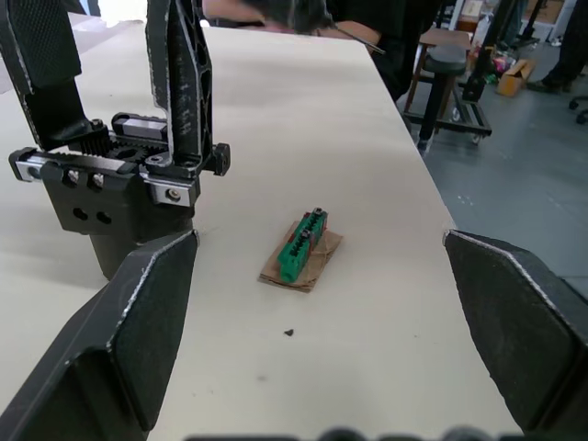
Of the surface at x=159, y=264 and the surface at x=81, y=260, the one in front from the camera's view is the surface at x=159, y=264.
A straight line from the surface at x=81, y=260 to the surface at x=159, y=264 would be 0.133 m long.
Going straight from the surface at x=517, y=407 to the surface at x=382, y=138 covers 0.286 m.
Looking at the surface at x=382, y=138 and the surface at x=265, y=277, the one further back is the surface at x=382, y=138.
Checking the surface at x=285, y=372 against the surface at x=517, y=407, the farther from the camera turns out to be the surface at x=285, y=372.
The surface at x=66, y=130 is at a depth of 0.153 m.
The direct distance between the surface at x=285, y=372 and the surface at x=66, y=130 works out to 0.136 m.
